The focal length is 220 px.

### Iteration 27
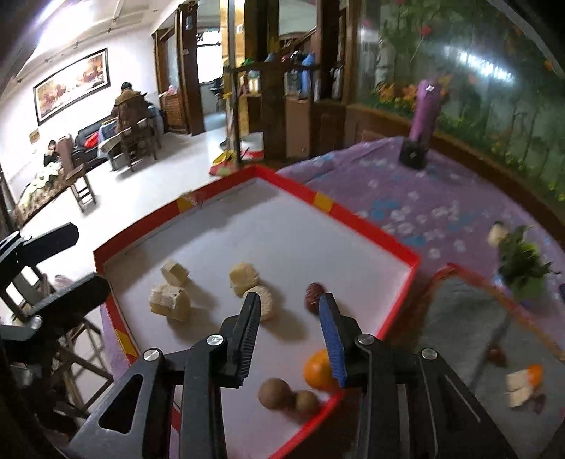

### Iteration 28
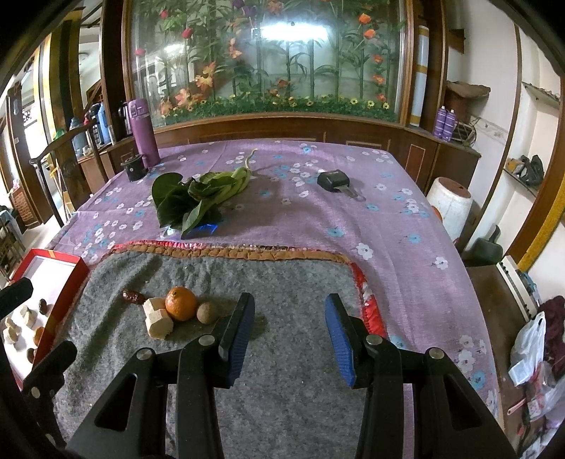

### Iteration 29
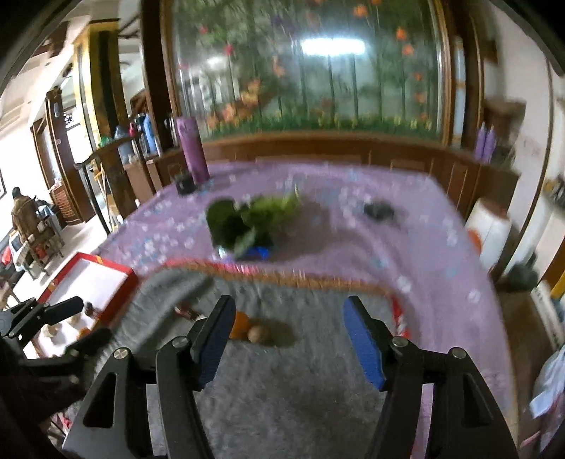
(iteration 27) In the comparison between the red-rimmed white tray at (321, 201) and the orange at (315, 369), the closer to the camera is the orange.
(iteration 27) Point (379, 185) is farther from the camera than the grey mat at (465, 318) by 19.5 cm.
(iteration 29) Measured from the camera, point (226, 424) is 15.1 cm away.
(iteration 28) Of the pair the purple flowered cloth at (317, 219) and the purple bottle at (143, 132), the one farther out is the purple bottle.
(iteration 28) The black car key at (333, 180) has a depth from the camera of 38.1 cm.
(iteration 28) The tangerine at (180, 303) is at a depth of 18.6 cm.
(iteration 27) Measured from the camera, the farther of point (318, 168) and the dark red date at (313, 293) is point (318, 168).
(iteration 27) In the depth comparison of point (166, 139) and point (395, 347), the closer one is point (395, 347).
